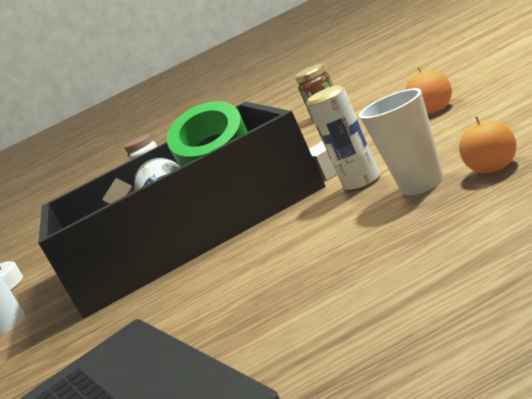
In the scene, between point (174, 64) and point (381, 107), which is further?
point (174, 64)

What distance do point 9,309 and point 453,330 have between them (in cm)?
72.1

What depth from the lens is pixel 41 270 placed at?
1299 millimetres

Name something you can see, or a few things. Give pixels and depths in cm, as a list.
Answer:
- can [343,138]: 93.1 cm
- cup [405,140]: 82.7 cm

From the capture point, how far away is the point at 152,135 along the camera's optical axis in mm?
2176

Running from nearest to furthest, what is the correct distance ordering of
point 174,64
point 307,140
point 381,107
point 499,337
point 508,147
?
1. point 499,337
2. point 508,147
3. point 381,107
4. point 307,140
5. point 174,64

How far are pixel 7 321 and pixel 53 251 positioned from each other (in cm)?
19.0

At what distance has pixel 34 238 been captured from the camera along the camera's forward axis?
157.0cm

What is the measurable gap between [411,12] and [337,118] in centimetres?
138.0

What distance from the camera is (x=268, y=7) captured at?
434.7cm

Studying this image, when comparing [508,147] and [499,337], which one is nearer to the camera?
[499,337]

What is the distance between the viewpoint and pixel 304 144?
101.0cm

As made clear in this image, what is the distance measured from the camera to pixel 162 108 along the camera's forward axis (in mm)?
2680

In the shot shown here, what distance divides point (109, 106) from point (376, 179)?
115.79 inches

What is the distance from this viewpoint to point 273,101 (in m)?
1.819

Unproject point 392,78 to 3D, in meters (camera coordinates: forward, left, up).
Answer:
(1.472, -0.258, 0.246)

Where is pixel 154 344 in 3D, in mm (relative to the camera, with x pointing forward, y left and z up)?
(764, 118, -153)

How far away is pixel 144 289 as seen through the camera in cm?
97.0
